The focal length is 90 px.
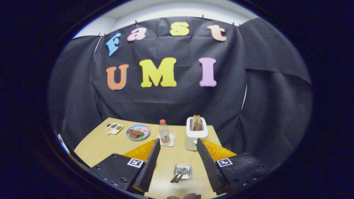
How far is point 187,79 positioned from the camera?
2.527 feet

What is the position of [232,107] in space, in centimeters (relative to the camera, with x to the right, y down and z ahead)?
(55.8, 9.3, 78.0)

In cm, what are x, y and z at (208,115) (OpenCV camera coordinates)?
(31.5, 18.4, 85.3)

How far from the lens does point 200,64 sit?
28.43 inches

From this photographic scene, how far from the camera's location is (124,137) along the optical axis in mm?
570

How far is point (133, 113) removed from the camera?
88.9 centimetres

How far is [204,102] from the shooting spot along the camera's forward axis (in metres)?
0.825

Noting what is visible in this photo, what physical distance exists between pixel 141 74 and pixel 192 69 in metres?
0.472

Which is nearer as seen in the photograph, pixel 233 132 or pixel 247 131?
pixel 247 131

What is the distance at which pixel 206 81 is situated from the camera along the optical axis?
2.480 ft

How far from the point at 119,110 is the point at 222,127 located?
1.198 m

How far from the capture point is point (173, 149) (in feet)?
1.568

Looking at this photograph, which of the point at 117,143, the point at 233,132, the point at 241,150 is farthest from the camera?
the point at 233,132

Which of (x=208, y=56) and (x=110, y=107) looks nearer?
(x=208, y=56)

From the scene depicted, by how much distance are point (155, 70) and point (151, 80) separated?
0.117 m

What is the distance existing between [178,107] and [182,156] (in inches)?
20.48

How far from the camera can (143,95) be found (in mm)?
834
